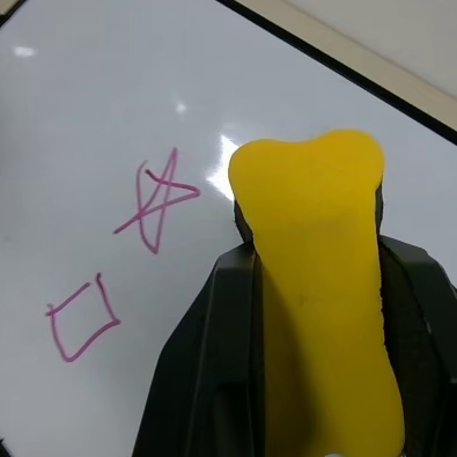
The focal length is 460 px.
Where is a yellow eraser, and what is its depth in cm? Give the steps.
Position in the image: (306, 194)
Edge pixels: (304, 142), (328, 454)
Span in pixels = √((328 − 304)² + (454 − 142)²) = 313 px
Actual span ≈ 6.0 cm
Depth = focal length × actual span / span in pixels = 460 × 6.0 / 313 = 8.8 cm
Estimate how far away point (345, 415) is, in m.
0.08
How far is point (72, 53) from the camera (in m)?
0.21
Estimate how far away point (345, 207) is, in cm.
8.8
